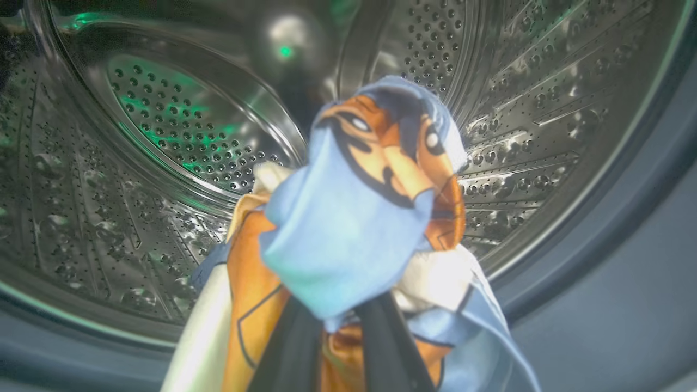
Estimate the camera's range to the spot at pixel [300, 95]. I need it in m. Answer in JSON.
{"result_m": 0.349}
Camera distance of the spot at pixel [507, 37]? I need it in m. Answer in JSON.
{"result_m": 0.302}
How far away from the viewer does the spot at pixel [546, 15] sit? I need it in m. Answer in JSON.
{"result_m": 0.256}
